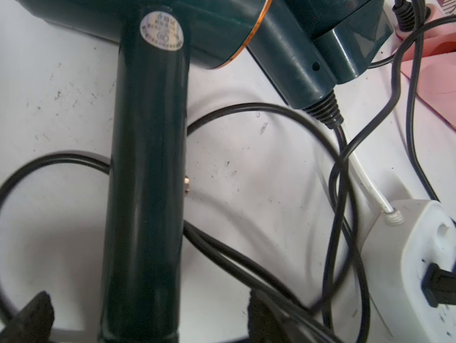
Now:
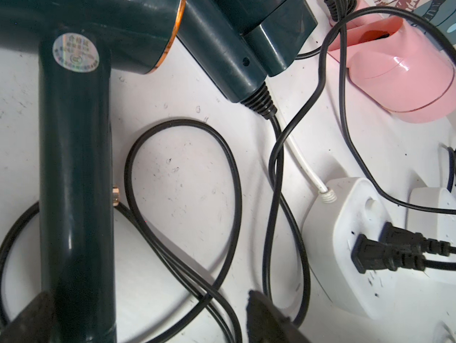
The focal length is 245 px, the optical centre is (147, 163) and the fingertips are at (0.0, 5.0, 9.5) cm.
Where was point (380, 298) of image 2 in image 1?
[452, 338]
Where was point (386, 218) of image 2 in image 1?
out of view
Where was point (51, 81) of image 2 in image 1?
[137, 61]
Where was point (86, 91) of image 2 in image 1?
[168, 70]
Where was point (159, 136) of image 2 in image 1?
[218, 137]
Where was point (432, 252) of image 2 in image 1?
out of view
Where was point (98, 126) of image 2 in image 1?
[176, 106]
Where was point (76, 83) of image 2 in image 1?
[159, 61]
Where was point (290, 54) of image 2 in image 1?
[364, 61]
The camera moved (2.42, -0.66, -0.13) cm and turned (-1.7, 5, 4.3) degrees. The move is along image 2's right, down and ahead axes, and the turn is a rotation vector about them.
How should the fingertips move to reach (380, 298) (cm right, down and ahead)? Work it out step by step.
In image 1: (452, 338)
Lens distortion: small
With the camera's turn undone = (452, 338) rotated by (1.7, -5, -4.3) degrees = (408, 292)
Disparity in x = 408 - 380 = 28 px
Pixels from centre = 408 - 147 = 261 px
Depth = (focal length * move right - pixels from centre * move ahead) / disparity = (245 * 2.42 - 261 * (-0.13)) / 28 = (592.9 - (-33.93)) / 28 = 626.83 / 28 = 22.4 cm
Right of the camera ≈ 21.3 cm
Down from the camera ≈ 11.5 cm
Offset = (right, down, depth) - fingertips = (21.3, 11.5, 22.4) - (0.0, 5.0, 9.5) = (21.3, 6.5, 12.9) cm
If I closed now, would that point be between the fingertips? no
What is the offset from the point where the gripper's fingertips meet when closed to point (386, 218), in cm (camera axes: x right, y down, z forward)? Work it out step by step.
In image 1: out of view, so can't triangulate
Estimated depth ≈ 23.6 cm
Right of the camera ≈ 23.0 cm
Down from the camera ≈ 4.9 cm
Offset = (right, down, depth) - fingertips = (23.0, 4.9, 23.6) - (0.0, 5.0, 9.5) = (23.0, -0.1, 14.1) cm
If I closed now, would that point be between the fingertips? no
